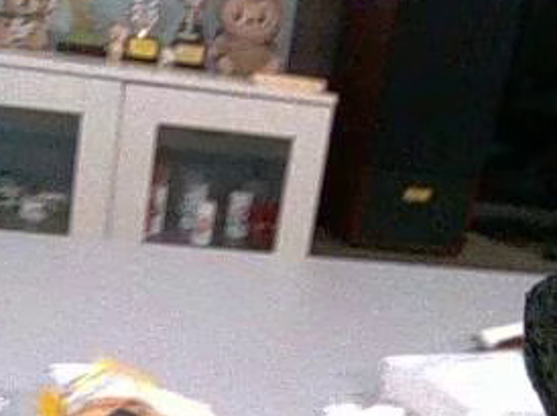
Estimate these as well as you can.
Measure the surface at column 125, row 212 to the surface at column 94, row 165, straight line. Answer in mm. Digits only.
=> 91
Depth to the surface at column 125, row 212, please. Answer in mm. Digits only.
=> 1300
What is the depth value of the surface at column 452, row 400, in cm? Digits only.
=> 59.1
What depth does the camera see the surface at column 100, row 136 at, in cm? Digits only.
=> 125.8
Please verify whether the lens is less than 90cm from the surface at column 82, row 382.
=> yes
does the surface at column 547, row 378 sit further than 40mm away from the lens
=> yes
